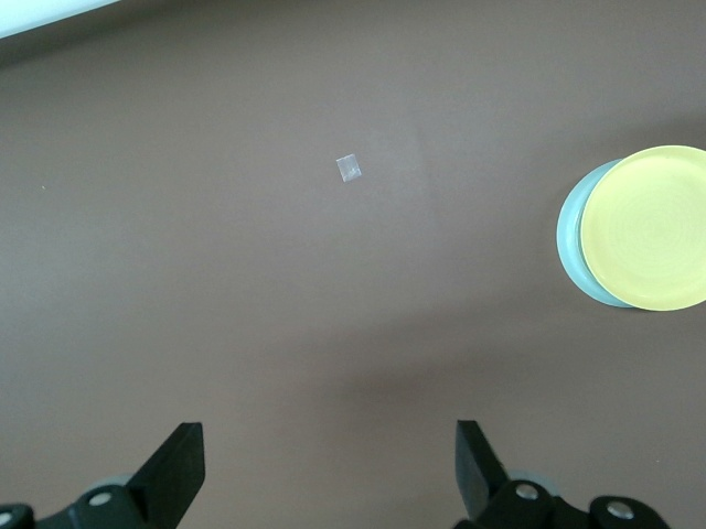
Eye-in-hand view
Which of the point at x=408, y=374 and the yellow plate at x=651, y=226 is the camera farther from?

the point at x=408, y=374

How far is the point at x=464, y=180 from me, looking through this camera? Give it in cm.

52.4 cm

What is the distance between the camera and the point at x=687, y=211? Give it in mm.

445 mm

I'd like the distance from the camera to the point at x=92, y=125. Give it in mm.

567 mm

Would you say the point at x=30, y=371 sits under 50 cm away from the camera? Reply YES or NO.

NO

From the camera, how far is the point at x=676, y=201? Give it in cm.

44.5 cm

